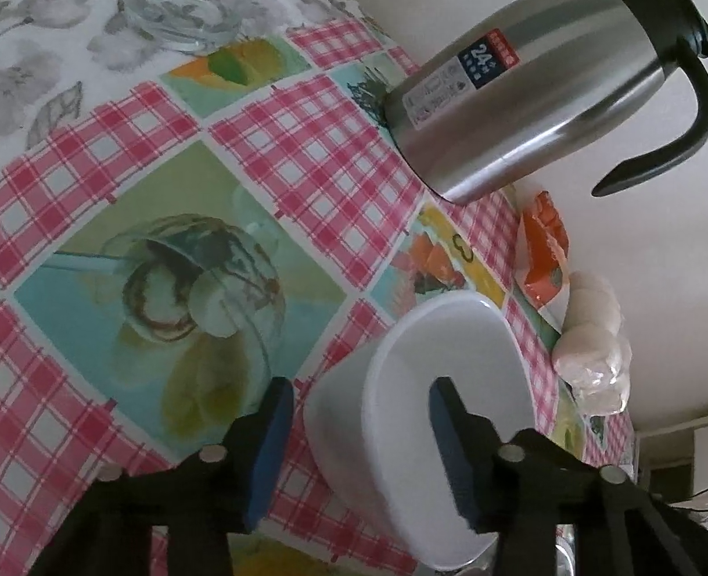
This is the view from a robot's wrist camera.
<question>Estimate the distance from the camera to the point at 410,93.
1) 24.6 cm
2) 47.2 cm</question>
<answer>1</answer>
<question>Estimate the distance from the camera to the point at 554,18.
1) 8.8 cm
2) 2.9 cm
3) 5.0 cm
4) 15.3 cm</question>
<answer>4</answer>
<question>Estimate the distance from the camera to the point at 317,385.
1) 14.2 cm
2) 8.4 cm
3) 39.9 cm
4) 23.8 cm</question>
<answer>1</answer>
